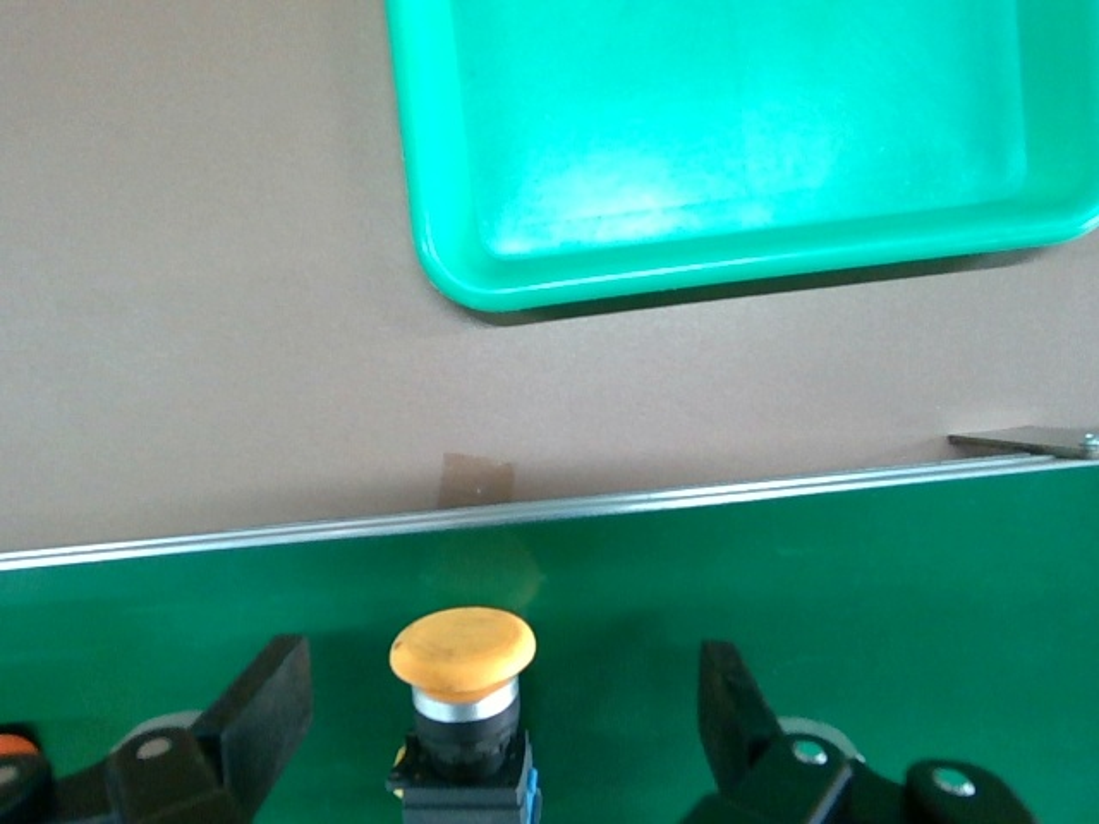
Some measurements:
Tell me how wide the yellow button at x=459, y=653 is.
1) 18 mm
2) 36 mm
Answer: 2
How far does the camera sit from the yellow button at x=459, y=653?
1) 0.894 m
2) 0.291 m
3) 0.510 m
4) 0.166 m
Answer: 4
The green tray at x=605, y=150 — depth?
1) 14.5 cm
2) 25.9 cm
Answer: 2
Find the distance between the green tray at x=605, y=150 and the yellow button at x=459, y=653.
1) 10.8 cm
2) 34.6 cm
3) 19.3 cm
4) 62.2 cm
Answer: 3
